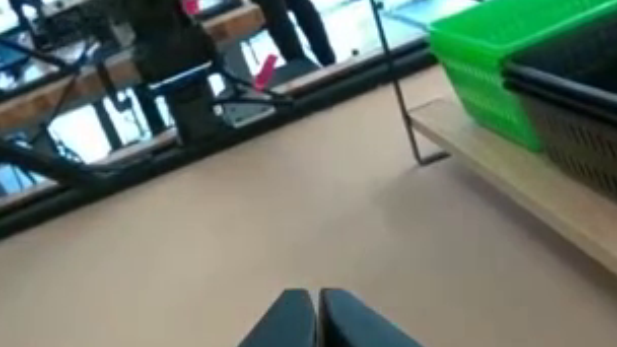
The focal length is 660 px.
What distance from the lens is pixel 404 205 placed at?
0.50 m

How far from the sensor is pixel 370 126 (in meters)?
0.68

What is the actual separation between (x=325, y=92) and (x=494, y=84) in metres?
0.40

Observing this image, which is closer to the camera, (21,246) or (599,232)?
(599,232)

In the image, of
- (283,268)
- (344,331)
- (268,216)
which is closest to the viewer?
(344,331)

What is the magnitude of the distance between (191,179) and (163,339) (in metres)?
0.30

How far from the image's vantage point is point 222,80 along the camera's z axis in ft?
2.71

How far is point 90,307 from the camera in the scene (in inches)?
20.32

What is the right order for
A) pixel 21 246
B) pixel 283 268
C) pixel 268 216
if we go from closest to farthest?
pixel 283 268, pixel 268 216, pixel 21 246

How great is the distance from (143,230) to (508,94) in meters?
0.38

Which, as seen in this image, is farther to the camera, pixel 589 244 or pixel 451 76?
pixel 451 76

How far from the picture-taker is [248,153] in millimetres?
736

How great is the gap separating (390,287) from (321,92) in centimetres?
42.9

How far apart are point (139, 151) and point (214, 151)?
0.347ft

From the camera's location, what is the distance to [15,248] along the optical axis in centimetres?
71.1

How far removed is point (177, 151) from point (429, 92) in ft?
0.96

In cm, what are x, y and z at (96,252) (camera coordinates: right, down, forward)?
(-20.4, 7.6, 61.7)

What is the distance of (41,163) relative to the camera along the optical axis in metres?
0.75

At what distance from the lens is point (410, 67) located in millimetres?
800

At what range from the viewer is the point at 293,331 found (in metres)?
0.09

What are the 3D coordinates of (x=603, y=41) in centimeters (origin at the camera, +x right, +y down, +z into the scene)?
(16.2, -7.2, 38.0)

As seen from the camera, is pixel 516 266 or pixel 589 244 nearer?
pixel 589 244

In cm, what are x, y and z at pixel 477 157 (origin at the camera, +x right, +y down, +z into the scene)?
(10.9, -1.0, 43.6)
